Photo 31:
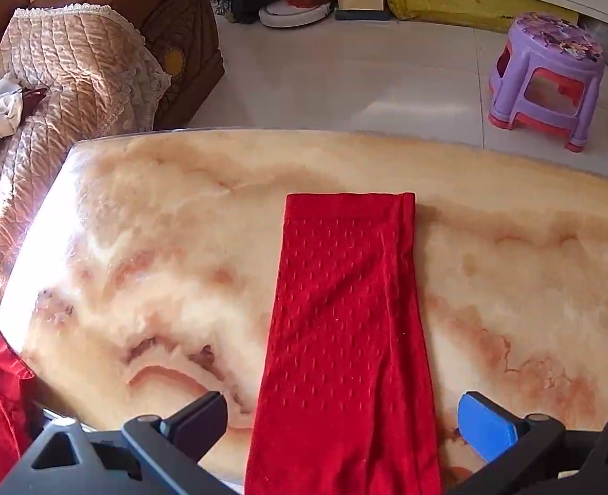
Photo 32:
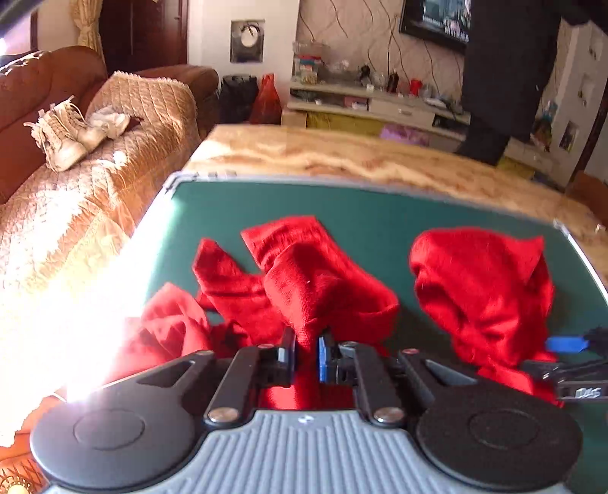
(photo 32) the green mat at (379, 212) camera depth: 16.5 inches
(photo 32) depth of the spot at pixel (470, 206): 18.9 inches
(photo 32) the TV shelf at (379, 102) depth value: 66.2 inches
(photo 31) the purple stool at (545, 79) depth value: 32.7 inches
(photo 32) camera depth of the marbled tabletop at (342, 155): 23.1 inches
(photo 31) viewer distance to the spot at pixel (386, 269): 10.6 inches
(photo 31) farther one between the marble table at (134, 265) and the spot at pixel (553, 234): The marble table at (134, 265)
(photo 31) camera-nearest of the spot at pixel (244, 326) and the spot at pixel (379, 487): The spot at pixel (379, 487)
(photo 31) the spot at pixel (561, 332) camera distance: 9.0 inches
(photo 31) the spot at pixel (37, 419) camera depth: 9.7 inches
